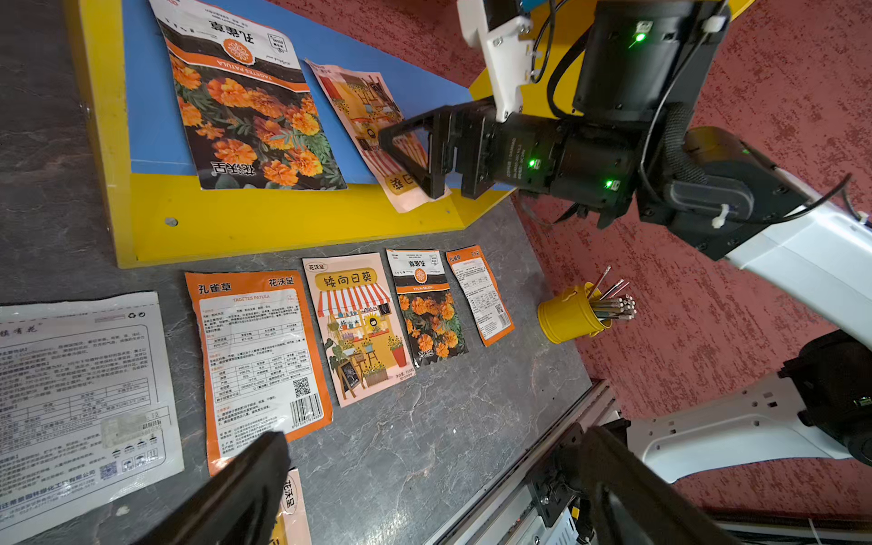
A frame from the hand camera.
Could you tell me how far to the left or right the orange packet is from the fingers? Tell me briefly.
About 174 mm to the left.
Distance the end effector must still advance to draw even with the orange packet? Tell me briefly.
175 mm.
